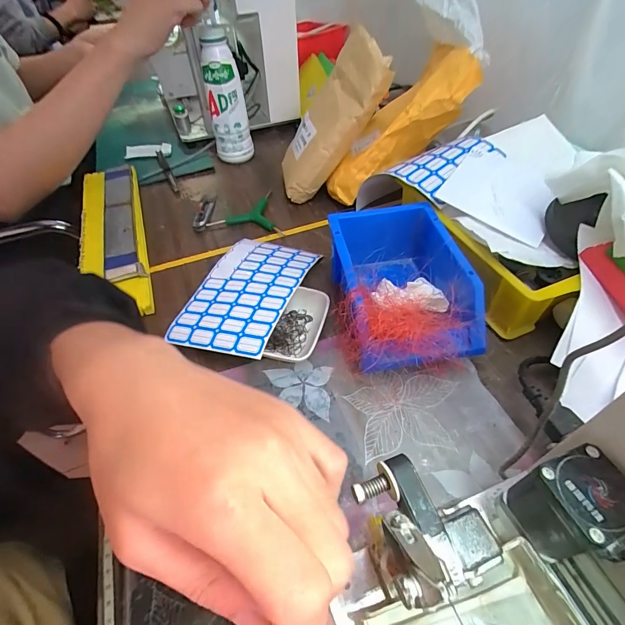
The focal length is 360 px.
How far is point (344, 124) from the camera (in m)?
0.51
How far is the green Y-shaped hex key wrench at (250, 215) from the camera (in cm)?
55.3
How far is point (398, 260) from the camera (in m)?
0.34
